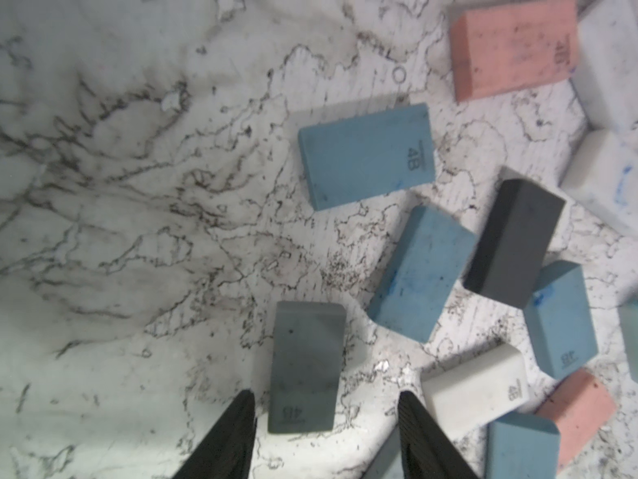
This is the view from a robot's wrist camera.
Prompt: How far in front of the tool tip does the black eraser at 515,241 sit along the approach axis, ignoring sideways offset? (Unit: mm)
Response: Approximately 30 mm.

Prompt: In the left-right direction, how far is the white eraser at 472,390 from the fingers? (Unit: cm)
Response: Probably 6.0 cm to the right.

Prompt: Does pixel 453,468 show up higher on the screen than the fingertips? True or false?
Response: False.

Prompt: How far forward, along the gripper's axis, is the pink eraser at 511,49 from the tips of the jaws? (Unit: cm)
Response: That'd be 4.7 cm.

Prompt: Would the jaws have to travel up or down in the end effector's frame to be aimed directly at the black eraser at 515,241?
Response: Move the gripper up.

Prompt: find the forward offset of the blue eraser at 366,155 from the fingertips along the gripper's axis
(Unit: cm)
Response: Estimated 2.7 cm.

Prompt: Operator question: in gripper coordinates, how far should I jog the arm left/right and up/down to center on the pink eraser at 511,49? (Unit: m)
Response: Move 0.063 m to the right and 0.102 m up.

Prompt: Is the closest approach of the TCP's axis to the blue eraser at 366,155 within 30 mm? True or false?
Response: False.

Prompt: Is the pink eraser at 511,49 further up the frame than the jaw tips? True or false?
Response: True.

